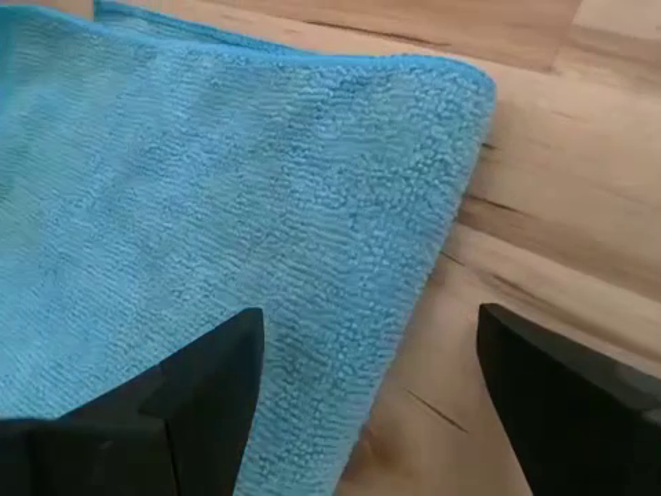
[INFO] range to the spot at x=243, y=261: 13.2 centimetres
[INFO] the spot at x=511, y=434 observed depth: 9.0 centimetres
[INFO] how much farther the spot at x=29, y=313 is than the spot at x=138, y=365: 2.5 centimetres
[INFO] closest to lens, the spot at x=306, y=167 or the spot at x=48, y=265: the spot at x=306, y=167
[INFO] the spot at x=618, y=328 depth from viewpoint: 9.3 centimetres
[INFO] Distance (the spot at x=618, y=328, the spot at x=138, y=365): 13.3 centimetres
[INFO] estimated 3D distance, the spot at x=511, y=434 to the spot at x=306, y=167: 8.3 centimetres
